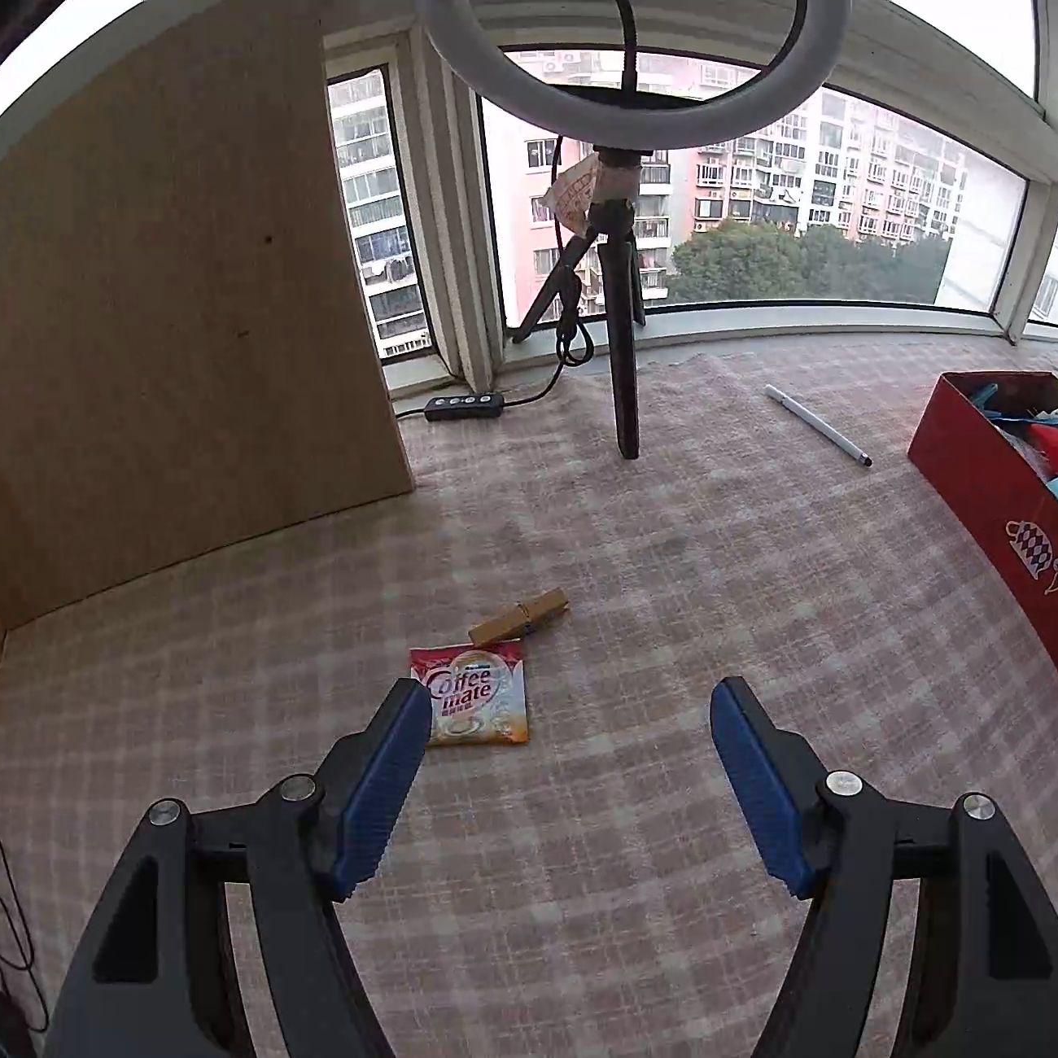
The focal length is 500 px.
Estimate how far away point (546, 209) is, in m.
0.378
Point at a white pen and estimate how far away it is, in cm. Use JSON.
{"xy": [814, 420], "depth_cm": 38.6}
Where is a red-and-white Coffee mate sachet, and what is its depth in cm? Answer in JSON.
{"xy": [474, 684], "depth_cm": 25.7}
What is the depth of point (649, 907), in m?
0.185
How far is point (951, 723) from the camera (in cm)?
22.3
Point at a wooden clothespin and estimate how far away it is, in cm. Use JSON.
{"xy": [529, 615], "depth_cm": 27.4}
